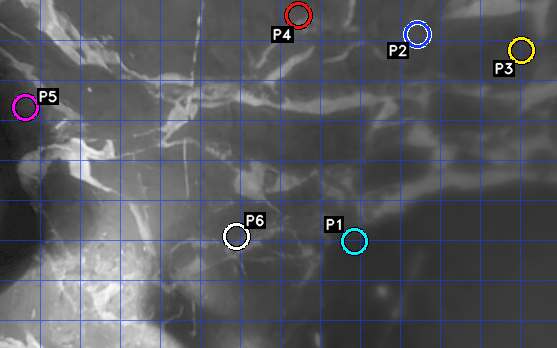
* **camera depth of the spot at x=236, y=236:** 10.6 centimetres
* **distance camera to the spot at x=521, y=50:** 9.2 centimetres
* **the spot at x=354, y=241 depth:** 10.3 centimetres
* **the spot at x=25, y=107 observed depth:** 10.7 centimetres
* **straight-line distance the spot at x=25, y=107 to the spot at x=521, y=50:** 11.8 centimetres
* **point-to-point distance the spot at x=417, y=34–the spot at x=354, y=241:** 4.4 centimetres
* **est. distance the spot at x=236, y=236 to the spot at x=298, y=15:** 5.1 centimetres
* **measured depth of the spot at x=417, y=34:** 9.4 centimetres
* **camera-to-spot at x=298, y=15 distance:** 9.5 centimetres
